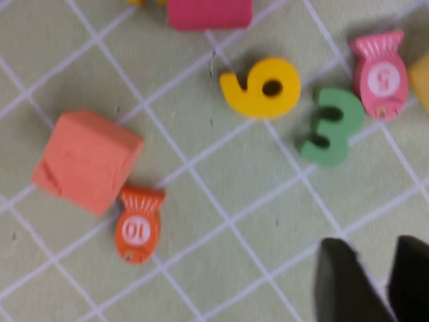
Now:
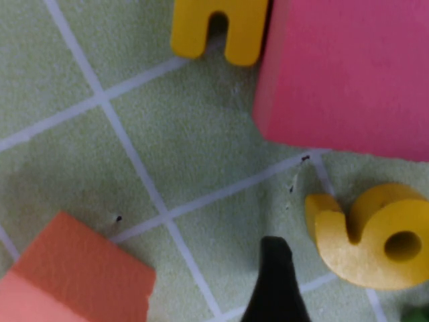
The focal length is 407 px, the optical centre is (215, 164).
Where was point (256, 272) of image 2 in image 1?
[202, 129]
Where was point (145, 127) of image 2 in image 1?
[122, 51]
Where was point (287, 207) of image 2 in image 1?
[210, 85]
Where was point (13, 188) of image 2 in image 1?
[58, 100]
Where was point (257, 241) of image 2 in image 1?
[198, 109]
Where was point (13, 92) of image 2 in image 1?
[50, 44]
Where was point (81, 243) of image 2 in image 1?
[95, 114]
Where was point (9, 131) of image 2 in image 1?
[51, 67]
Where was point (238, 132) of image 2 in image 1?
[174, 44]
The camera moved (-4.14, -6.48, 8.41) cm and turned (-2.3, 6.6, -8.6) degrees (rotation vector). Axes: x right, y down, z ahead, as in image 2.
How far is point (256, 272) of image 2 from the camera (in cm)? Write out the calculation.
Match in image 1: (202, 129)
Lens distortion: small
With the camera's turn undone = (202, 129) rotated by (2.3, -6.6, 8.6) degrees = (161, 107)
Shift in y = 107 - 272 = -165 px
Pixels from centre = 107 - 164 = -57 px
Depth = (focal length * move down - pixels from centre * move ahead) / shift = (407 * (-6.48) - (-57) * 8.41) / (-165) = (-2637.36 - (-479.37)) / (-165) = -2157.99 / (-165) = 13.1 cm
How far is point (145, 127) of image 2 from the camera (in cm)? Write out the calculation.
Match in image 1: (122, 51)
Lens distortion: small
With the camera's turn undone = (122, 51) rotated by (2.3, -6.6, 8.6) degrees = (90, 12)
Shift in y = 12 - 127 = -115 px
Pixels from centre = 12 - 164 = -152 px
Depth = (focal length * move down - pixels from centre * move ahead) / shift = (407 * (-6.48) - (-152) * 8.41) / (-115) = (-2637.36 - (-1278.32)) / (-115) = -1359.04 / (-115) = 11.8 cm
